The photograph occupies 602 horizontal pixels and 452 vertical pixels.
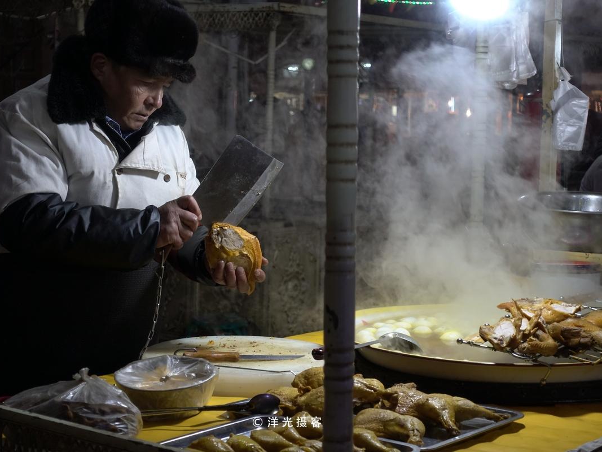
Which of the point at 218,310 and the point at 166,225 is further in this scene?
the point at 218,310

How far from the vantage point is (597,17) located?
959 cm

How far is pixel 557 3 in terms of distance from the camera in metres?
5.14

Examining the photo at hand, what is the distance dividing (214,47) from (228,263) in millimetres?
7299

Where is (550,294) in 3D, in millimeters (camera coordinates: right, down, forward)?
(840, 229, 2433)

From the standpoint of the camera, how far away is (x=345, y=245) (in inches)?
39.0

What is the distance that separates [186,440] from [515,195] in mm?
4036

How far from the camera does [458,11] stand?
4079 millimetres

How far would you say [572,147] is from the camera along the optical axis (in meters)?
5.37

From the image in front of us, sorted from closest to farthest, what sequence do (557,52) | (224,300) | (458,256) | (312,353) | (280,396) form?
1. (280,396)
2. (312,353)
3. (458,256)
4. (557,52)
5. (224,300)

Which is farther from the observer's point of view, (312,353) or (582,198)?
(582,198)

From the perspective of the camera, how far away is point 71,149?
2.10 meters

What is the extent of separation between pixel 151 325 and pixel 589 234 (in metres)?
2.31

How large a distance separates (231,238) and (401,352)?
0.63 meters

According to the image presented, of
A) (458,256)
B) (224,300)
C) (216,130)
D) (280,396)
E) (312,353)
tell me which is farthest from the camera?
(216,130)

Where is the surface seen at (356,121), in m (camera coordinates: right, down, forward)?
(0.08, -0.15, 1.01)

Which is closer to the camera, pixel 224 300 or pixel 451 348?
pixel 451 348

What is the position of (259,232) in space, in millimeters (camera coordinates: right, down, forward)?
(-379, 60, 6580)

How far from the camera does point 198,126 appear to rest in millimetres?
8363

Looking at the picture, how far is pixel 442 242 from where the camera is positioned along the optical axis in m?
3.93

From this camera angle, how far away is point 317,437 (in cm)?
143

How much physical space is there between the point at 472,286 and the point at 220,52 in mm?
7189

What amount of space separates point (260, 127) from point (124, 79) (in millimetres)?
7053
